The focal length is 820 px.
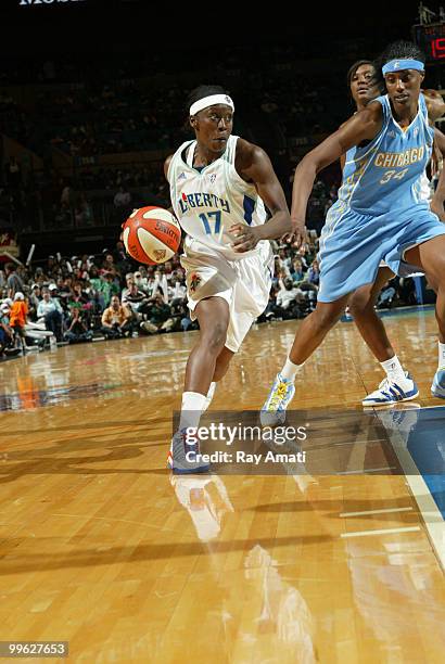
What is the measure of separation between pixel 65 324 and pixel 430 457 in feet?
48.6

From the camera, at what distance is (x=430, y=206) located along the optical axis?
4.49m

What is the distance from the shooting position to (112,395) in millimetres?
6684

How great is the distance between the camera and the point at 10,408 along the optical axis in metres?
6.46

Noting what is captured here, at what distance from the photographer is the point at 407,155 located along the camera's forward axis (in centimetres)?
424

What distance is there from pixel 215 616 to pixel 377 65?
3.57 metres

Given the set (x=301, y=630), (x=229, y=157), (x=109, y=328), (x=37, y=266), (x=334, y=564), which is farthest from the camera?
(x=37, y=266)

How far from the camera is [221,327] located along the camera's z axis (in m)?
3.81

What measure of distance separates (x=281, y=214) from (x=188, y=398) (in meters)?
0.95

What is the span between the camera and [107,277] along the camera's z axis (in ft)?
59.9

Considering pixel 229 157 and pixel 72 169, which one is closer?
pixel 229 157

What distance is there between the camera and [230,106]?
387 centimetres

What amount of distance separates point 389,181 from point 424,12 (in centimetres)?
1397

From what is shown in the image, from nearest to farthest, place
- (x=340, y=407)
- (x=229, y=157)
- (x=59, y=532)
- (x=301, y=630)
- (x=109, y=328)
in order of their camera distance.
(x=301, y=630)
(x=59, y=532)
(x=229, y=157)
(x=340, y=407)
(x=109, y=328)

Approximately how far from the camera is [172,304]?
17062 millimetres

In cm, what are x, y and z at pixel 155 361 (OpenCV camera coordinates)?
(-79, 35, 967)

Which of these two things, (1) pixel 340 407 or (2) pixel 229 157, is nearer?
(2) pixel 229 157

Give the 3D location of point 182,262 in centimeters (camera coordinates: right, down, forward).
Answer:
(-20, -35, 409)

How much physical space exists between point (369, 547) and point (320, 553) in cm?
13

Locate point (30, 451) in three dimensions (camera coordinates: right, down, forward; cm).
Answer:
(-102, 64, 434)

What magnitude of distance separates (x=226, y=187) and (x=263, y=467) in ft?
4.57

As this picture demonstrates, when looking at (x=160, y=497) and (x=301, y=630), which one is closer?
(x=301, y=630)

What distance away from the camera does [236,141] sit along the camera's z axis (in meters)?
3.95
